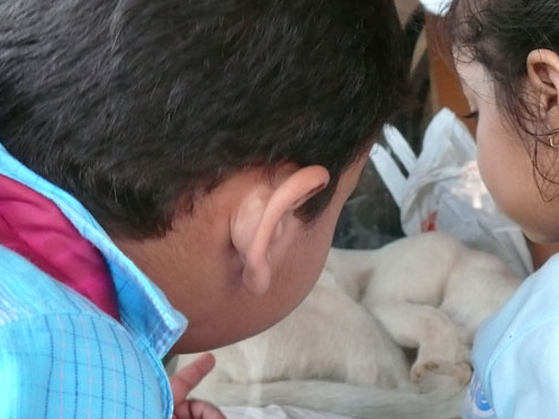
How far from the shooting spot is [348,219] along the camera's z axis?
3.39 feet

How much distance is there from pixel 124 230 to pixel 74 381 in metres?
0.14

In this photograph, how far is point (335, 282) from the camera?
98cm

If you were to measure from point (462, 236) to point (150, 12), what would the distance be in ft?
2.17

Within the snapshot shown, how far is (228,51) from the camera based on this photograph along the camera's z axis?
450mm

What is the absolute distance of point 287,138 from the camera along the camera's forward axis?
1.60 ft

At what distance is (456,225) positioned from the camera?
104 centimetres

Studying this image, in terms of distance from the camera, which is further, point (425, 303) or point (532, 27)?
point (425, 303)

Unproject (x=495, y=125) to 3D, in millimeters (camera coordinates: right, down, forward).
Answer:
(171, -67, 753)

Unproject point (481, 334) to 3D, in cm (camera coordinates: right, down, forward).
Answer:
(15, 9, 71)

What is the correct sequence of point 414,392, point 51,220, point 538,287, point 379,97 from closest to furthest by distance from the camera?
point 51,220 < point 379,97 < point 538,287 < point 414,392

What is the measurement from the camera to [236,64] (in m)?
0.45

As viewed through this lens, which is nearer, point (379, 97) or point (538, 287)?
point (379, 97)

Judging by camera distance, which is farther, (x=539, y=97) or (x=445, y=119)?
(x=445, y=119)

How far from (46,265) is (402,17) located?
0.62m

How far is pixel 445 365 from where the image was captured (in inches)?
35.5

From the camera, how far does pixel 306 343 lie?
3.01ft

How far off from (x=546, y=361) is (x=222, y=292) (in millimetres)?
198

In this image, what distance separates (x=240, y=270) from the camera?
1.74 feet

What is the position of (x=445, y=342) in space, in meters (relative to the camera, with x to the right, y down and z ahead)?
(0.16, 0.13, 0.92)

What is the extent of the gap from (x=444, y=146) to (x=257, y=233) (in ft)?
1.92

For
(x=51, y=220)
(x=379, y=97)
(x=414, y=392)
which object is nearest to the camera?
(x=51, y=220)

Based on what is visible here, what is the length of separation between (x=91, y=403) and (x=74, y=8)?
0.62 feet
